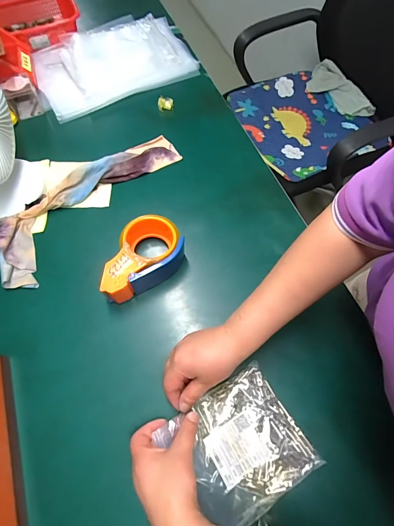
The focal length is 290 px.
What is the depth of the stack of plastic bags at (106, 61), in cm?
65.4
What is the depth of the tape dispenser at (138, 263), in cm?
44.8
